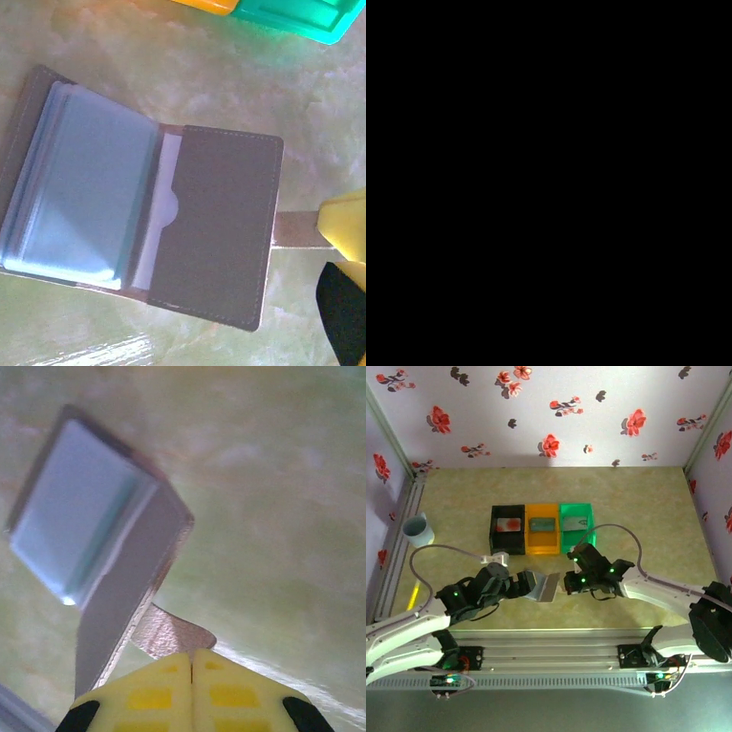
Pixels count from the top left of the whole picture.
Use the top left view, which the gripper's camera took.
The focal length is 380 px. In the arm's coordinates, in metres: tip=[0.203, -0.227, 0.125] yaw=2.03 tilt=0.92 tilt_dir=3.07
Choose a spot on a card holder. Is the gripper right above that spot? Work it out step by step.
Card holder: pixel (135, 216)
Spot straight below the gripper: (35, 244)
Gap right in the image ≈ 0.054 m
Gap up in the image ≈ 0.015 m
Image right, in the arm's axes = (cos(yaw), sin(yaw)) = (cos(2.03), sin(2.03)) = (-0.443, 0.896)
Image up, in the arm's axes = (-sin(yaw), cos(yaw)) = (-0.896, -0.443)
Move = gap right × image right + gap up × image up = 0.054 × (-0.443, 0.896) + 0.015 × (-0.896, -0.443) = (-0.037, 0.042) m
New position = tip + move = (0.203, -0.227) + (-0.037, 0.042) = (0.166, -0.185) m
Length of the move = √((-0.037)² + 0.042²) = 0.056 m
Lined up (within 0.02 m)? 0.056 ≥ 0.02, so no
